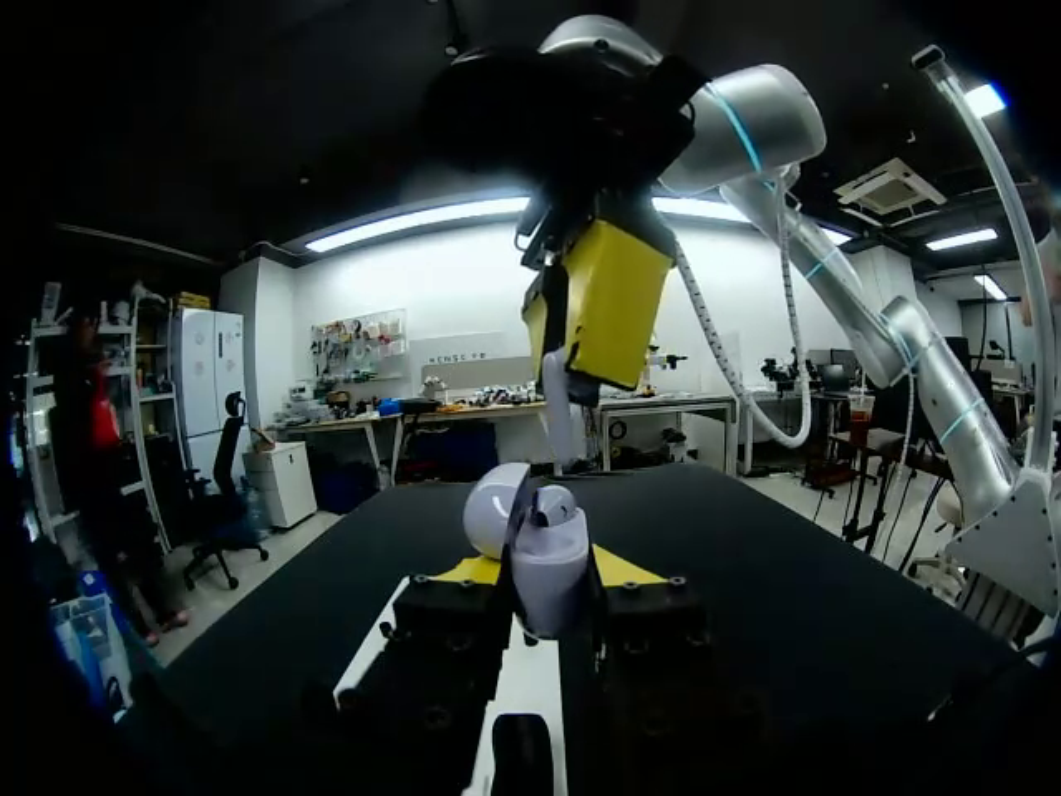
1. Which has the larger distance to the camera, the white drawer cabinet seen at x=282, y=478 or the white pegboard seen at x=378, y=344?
The white pegboard.
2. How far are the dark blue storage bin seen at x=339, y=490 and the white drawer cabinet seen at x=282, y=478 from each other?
54.2 cm.
